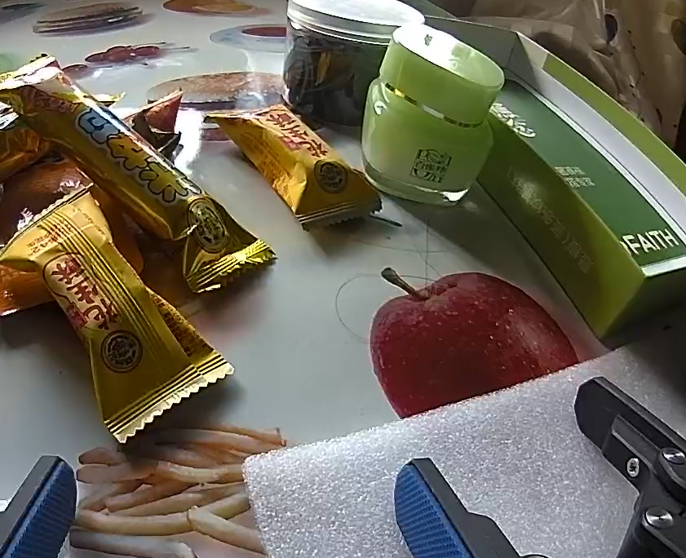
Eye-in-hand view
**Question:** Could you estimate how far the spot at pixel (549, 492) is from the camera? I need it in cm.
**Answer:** 13 centimeters

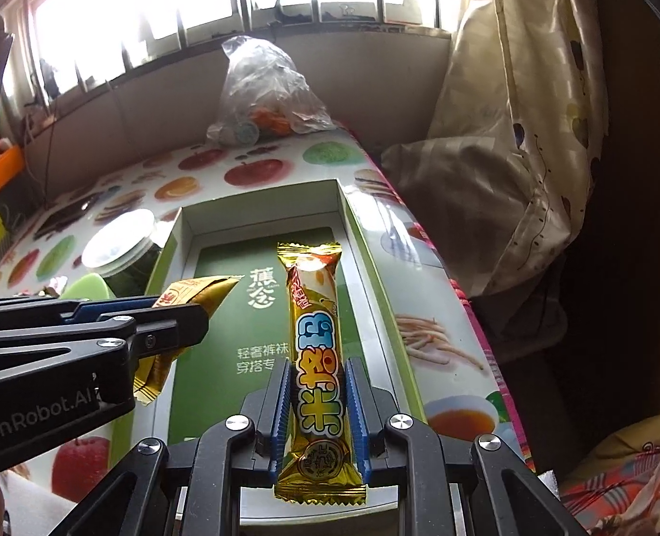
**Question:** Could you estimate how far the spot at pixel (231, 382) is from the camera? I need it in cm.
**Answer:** 15 centimeters

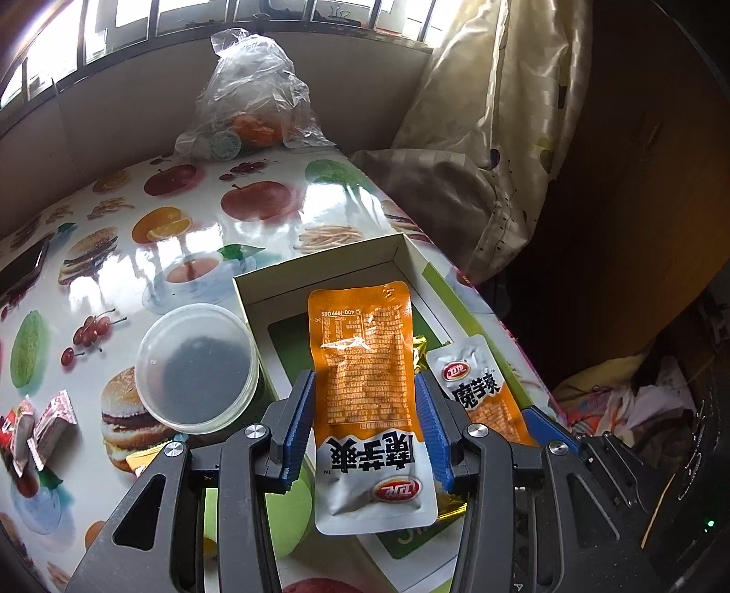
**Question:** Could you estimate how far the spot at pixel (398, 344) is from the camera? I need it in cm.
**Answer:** 13 centimeters

